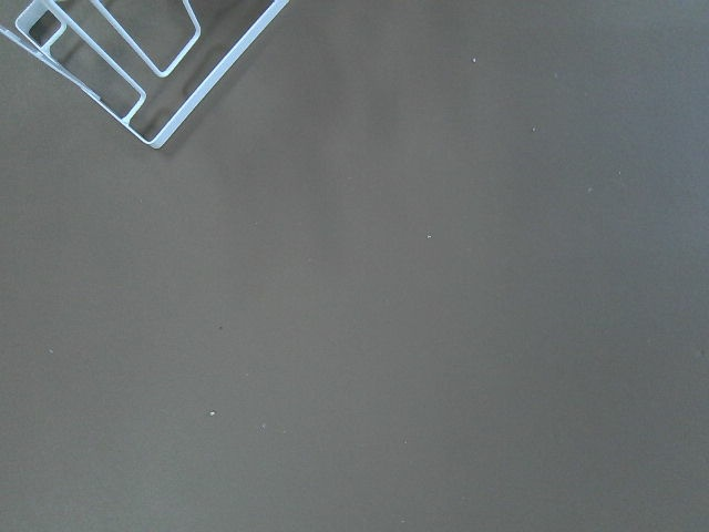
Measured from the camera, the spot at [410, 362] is 37.4 cm away.
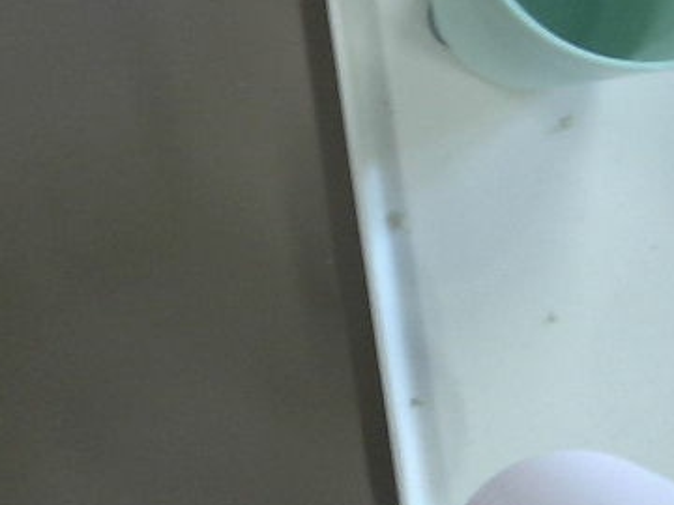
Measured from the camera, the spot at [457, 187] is 25.0 cm away.
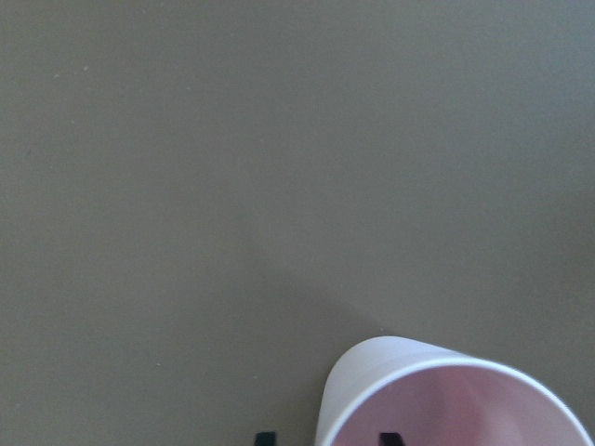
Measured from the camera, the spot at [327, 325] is 19.3 cm away.
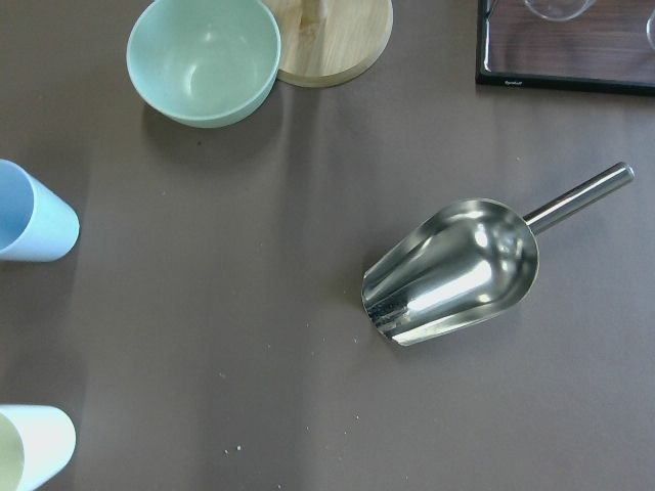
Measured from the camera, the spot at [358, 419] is 39.8 cm away.
